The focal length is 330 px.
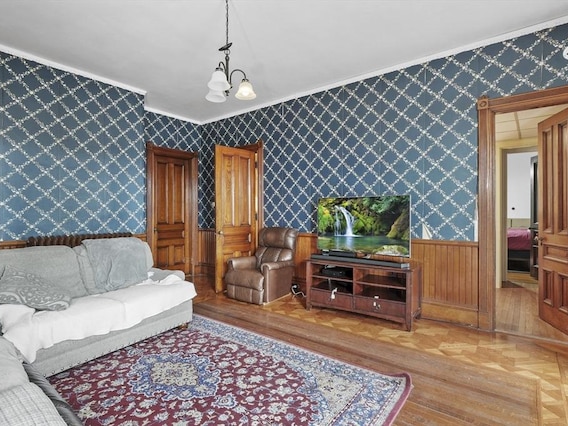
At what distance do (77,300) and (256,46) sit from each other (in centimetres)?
293

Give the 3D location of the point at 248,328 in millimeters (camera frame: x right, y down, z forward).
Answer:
(-366, 1187, 3351)

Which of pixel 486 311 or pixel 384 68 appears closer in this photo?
pixel 486 311

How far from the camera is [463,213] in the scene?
11.4ft

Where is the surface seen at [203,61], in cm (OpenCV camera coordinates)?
(-92, -173, 372)

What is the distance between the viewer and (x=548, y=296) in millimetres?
3443

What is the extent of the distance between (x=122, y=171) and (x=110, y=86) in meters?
1.13

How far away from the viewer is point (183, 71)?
4004 mm

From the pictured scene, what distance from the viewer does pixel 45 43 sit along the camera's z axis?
130 inches

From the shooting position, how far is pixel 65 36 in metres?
3.17

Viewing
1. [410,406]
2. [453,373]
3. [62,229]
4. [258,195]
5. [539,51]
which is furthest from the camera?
[258,195]

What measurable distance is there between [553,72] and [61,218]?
535 cm

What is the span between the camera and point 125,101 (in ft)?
14.7

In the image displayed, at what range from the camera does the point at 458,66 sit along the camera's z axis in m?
3.48

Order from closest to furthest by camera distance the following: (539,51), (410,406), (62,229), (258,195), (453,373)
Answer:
(410,406)
(453,373)
(539,51)
(62,229)
(258,195)

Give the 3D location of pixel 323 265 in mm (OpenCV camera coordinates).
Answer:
(502, 669, 4171)

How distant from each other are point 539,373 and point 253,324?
96.3 inches

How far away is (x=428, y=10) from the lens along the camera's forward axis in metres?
2.81

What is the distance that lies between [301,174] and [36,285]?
3312 mm

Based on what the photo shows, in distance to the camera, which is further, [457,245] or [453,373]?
[457,245]

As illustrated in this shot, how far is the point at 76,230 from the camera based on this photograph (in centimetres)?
399

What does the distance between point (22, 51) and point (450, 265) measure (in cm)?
516
